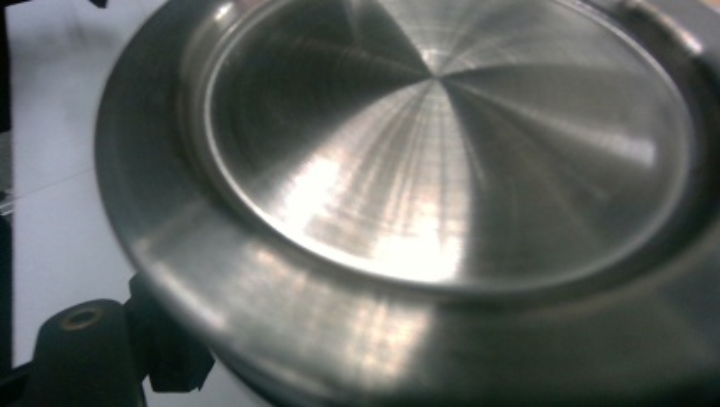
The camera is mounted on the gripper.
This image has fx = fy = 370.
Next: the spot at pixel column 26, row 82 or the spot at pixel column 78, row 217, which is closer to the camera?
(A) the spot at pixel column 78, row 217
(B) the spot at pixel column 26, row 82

(A)

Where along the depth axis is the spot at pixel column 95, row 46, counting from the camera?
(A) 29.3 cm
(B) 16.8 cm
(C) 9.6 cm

(A)

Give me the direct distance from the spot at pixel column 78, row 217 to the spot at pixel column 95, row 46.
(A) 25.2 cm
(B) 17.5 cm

(B)

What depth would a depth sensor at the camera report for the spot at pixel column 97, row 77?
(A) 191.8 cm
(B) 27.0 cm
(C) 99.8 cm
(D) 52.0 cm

(B)

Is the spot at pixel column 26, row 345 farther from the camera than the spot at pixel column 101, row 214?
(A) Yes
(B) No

(B)

